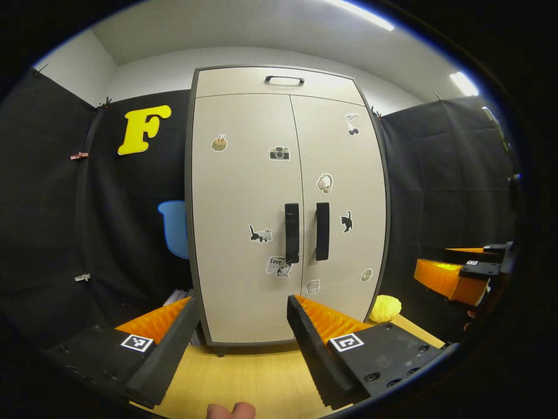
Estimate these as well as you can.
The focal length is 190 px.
sensor-to-pale shoe cabinet at (243, 232) distance ... 41 cm.
distance camera to the closed shoe cabinet at (288, 203) ... 43 cm.
the surface at (339, 257) distance to camera ... 47 cm.
the surface at (403, 241) z-depth ... 94 cm.
camera-to-surface at (394, 258) distance ... 92 cm.
